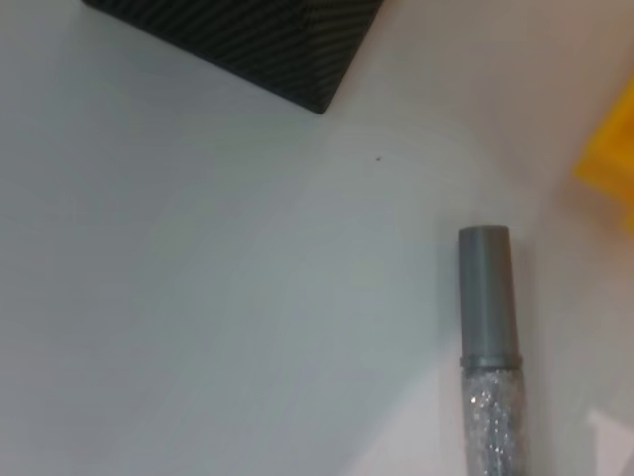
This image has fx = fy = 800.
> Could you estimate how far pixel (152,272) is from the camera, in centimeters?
19.9
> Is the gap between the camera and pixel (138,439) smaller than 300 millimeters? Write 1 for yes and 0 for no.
1
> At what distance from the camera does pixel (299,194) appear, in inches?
7.8
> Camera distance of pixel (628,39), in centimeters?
19.9
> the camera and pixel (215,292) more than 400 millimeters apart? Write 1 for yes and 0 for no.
0
